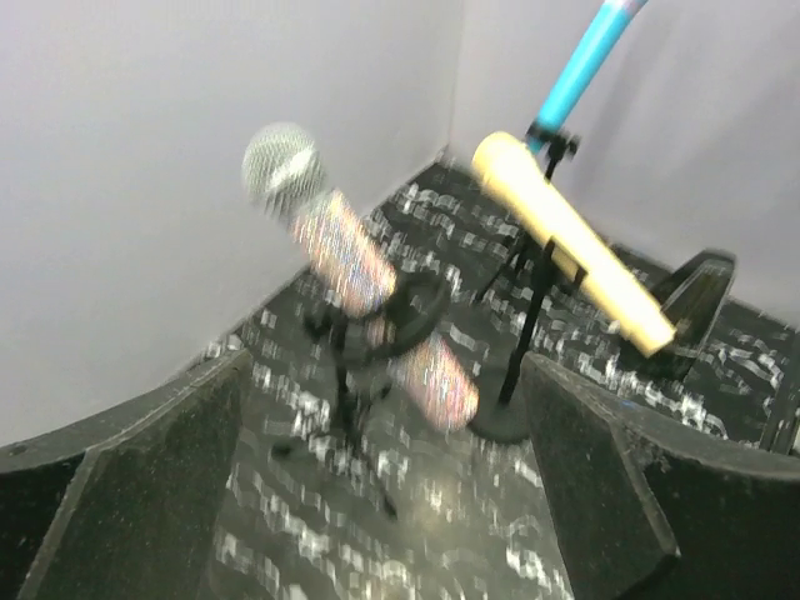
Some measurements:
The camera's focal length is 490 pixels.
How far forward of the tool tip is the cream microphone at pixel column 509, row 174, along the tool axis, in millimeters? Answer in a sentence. To be level with the cream microphone at pixel column 509, row 174, the gripper must still advance 280 millimeters.
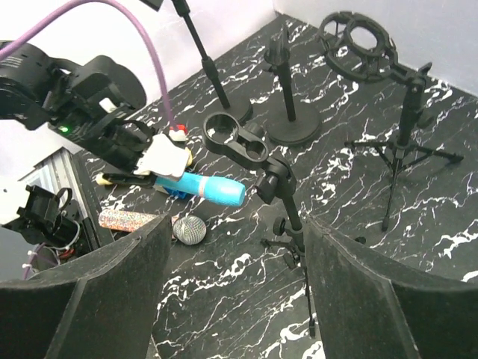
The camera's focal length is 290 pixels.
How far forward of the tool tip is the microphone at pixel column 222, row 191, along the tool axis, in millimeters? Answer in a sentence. To be level with the microphone at pixel column 222, row 191, the gripper must still advance 204 millimeters.
